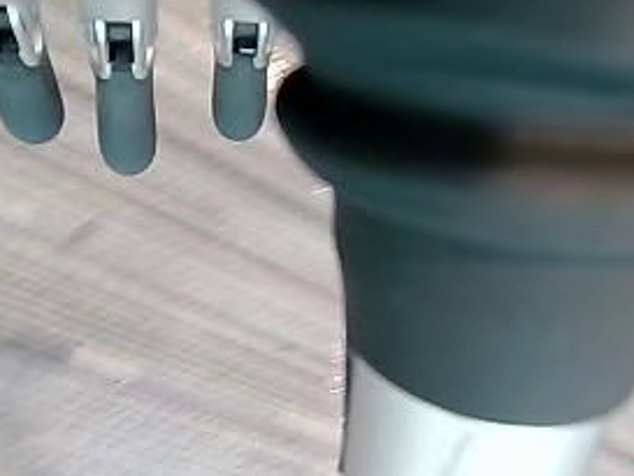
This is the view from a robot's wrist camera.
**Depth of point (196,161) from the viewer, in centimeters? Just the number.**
64.8

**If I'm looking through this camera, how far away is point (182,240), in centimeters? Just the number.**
63.1

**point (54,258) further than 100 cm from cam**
No.

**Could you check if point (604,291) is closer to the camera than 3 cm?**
No.

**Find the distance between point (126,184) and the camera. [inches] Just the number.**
23.8

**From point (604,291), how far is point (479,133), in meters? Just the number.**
0.021

